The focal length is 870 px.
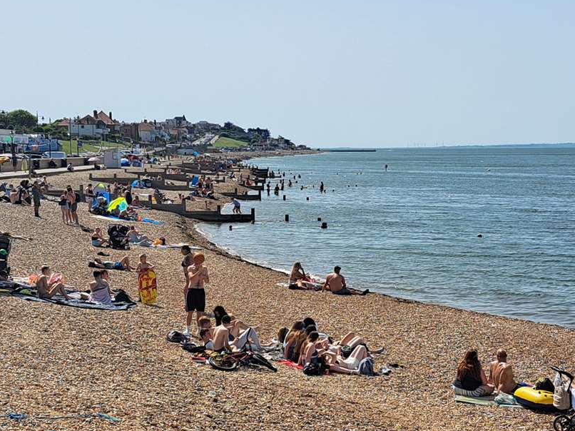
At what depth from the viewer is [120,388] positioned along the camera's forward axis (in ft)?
36.4

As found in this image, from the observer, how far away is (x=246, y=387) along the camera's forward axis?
12196mm

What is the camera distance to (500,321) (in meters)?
21.3

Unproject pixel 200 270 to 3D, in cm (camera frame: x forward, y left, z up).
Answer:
(1583, 158, -101)

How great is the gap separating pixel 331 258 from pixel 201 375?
971 inches

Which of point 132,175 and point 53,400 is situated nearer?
point 53,400

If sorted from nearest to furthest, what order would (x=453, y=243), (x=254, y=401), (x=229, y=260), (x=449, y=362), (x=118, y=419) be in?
(x=118, y=419) < (x=254, y=401) < (x=449, y=362) < (x=229, y=260) < (x=453, y=243)

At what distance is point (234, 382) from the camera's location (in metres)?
12.4

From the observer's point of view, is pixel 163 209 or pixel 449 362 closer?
pixel 449 362

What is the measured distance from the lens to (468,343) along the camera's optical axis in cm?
1772

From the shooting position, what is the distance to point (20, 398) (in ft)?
32.7

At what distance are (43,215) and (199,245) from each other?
252 inches

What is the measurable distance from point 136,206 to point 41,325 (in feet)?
110

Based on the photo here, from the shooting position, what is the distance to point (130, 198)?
46965 mm

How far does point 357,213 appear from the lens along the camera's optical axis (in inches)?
2448

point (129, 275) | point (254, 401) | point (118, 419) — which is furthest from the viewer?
point (129, 275)

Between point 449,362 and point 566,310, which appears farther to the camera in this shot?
point 566,310

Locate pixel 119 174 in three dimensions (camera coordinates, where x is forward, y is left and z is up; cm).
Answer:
(6818, 1305, 315)

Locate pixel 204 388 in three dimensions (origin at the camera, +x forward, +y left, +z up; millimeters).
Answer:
(11760, 1134, -2357)

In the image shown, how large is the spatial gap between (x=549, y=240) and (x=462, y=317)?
26.4m

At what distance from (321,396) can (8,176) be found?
4550 cm

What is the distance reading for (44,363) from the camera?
1197 centimetres

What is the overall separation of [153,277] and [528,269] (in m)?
20.3
